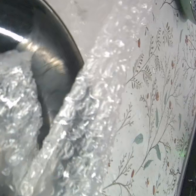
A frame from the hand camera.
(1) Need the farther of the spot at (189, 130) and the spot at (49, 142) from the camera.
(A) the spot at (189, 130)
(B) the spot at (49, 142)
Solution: (A) the spot at (189, 130)
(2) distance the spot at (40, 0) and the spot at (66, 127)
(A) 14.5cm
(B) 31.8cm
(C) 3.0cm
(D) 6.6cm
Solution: (D) 6.6cm
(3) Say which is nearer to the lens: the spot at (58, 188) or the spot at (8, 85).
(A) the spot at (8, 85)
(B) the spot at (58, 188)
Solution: (A) the spot at (8, 85)
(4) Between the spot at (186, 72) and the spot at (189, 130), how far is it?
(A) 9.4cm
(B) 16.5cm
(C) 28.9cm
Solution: (A) 9.4cm
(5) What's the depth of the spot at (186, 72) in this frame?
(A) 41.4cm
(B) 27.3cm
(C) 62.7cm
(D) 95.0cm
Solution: (A) 41.4cm
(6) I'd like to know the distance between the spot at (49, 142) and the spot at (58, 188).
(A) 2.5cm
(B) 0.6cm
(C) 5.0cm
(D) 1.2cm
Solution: (A) 2.5cm
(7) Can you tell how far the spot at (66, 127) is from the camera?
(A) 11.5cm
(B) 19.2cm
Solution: (A) 11.5cm
